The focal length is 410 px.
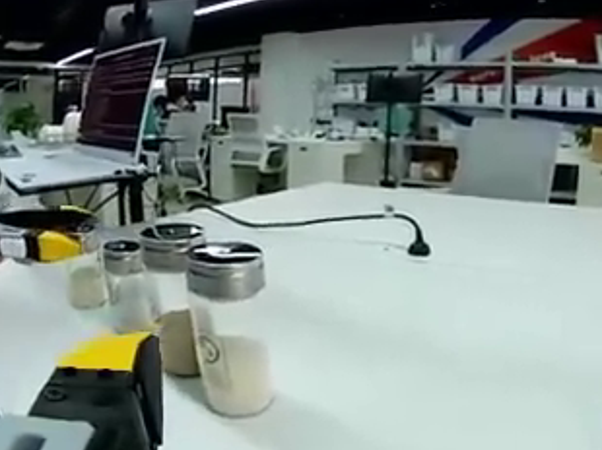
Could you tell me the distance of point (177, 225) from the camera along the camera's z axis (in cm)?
33.8

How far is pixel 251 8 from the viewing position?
5.022m

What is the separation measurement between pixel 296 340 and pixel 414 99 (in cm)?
382.1

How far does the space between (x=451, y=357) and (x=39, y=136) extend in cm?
295.2

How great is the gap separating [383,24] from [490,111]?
1911mm

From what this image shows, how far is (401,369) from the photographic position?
0.337m

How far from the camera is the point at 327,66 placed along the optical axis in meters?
5.431

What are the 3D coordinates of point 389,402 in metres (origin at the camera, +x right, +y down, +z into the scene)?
(0.061, 0.140, 0.293)

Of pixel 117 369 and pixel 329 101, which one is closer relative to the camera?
pixel 117 369

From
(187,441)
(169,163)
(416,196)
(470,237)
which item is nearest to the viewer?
(187,441)

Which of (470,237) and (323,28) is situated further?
(323,28)

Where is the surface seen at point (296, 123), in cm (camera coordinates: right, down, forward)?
(-8.7, -140.8, 560.2)

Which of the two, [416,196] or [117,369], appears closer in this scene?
[117,369]

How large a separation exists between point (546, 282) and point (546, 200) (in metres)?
1.022

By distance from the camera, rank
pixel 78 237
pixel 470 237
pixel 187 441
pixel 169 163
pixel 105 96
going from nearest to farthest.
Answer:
pixel 187 441
pixel 78 237
pixel 470 237
pixel 105 96
pixel 169 163

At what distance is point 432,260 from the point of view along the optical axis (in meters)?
0.612

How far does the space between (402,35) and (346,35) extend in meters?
0.807

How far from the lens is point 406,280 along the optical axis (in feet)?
1.767

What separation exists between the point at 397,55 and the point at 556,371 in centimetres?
539.5

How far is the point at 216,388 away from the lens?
10.82 inches

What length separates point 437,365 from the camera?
336 mm

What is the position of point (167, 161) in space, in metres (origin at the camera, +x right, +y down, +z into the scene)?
(-1.006, -0.433, 2.937)

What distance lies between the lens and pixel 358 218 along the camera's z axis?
2.963 ft
